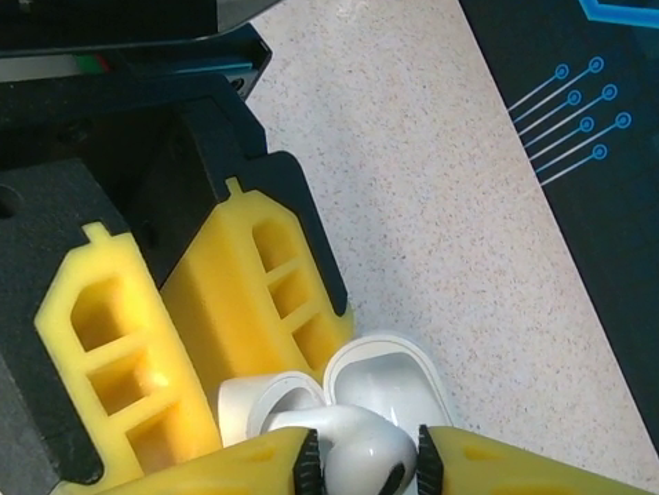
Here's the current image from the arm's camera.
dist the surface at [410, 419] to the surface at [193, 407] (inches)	1.6
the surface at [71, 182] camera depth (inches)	3.5
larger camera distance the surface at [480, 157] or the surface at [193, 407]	surface at [480, 157]
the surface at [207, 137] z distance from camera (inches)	4.3
